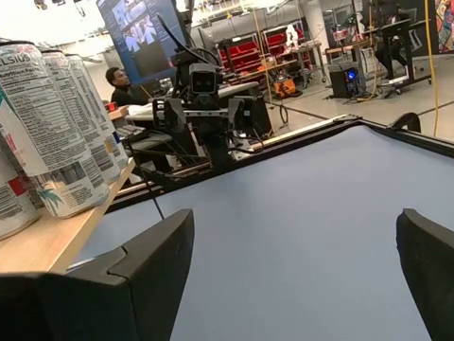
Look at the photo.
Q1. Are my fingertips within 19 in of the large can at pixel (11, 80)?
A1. Yes.

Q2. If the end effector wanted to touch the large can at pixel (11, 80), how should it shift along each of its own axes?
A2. Left: 8.6 in, up: 1.5 in, forward: 6.3 in.

